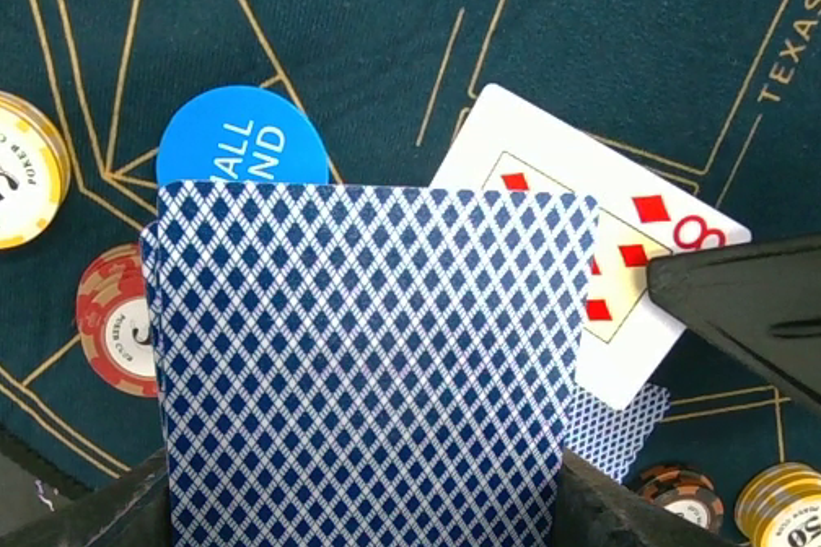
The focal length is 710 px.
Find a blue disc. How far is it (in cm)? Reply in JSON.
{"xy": [241, 135], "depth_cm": 20.2}
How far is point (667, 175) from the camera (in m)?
0.233
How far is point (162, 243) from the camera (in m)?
0.095
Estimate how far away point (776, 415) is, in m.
0.285
